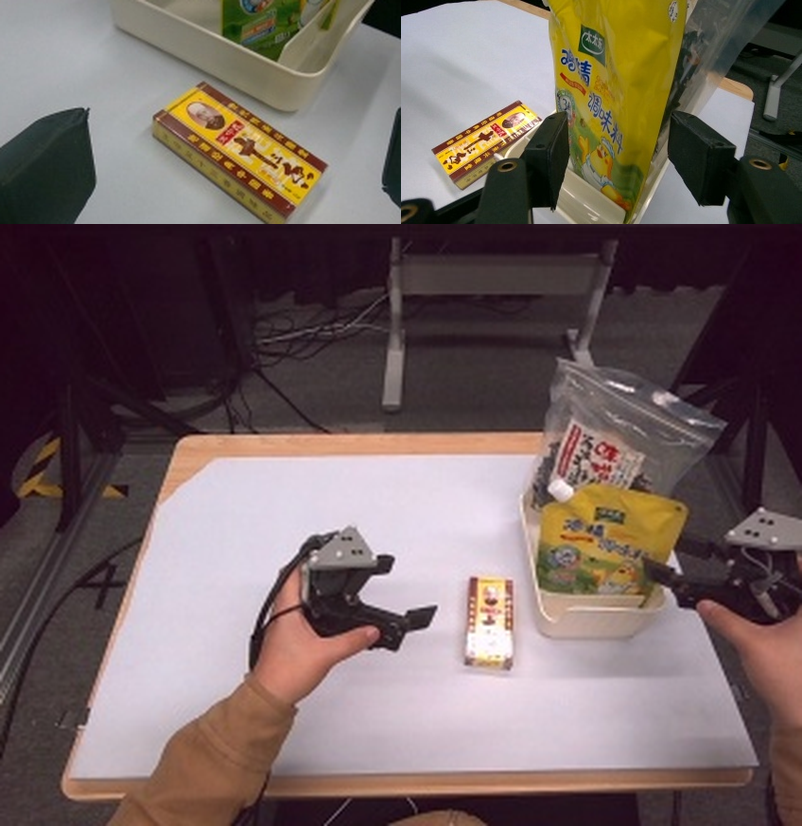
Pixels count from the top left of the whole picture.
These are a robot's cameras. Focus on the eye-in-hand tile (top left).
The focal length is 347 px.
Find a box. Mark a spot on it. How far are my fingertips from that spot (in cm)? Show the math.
Where the fingertips would meet: pixel (232, 127), depth ≈ 10.8 cm
Box: pixel (239, 156), depth ≈ 24.3 cm
Forward = object depth - fingertip depth = 24.3 - 10.8 = 13.5 cm
Right of the fingertips ≈ 1.1 cm
Down from the fingertips ≈ 1.4 cm
Distance = √(forward² + right² + down²) = √(13.5² + 1.1² + 1.4²) = 13.6 cm
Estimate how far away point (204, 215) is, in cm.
23.5
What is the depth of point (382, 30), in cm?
48.3
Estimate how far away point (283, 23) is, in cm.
30.7
